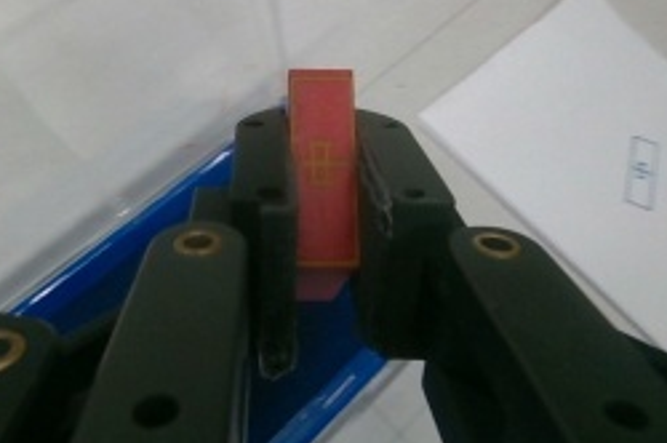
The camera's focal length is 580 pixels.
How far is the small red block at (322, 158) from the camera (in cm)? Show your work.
Real size ≈ 4.4 cm
Endpoints: (320, 69), (327, 299)
Size in the image = √((327 − 320)² + (299 − 69)²) = 230 px
Depth = focal length × real size ÷ size in the image = 580 × 4.4 ÷ 230 = 11.1 cm
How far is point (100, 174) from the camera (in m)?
0.195
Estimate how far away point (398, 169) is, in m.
0.093
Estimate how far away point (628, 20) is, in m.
0.248
